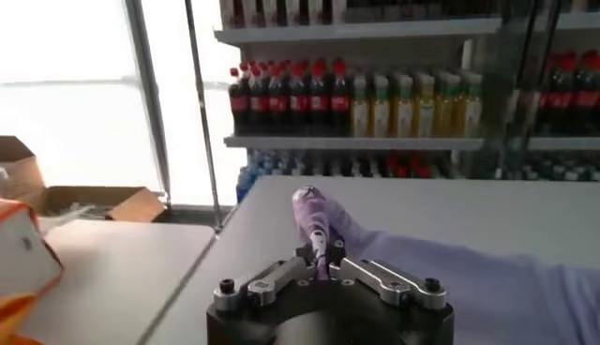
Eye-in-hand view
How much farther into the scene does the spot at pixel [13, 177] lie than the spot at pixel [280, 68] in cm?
59.7
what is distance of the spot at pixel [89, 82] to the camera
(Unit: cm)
180.5
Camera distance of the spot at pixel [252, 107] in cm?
108.8
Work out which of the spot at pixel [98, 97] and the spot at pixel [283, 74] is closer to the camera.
spot at pixel [283, 74]
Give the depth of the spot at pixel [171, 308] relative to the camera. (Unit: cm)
28.5
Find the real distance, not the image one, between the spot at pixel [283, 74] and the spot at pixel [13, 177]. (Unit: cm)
173.2
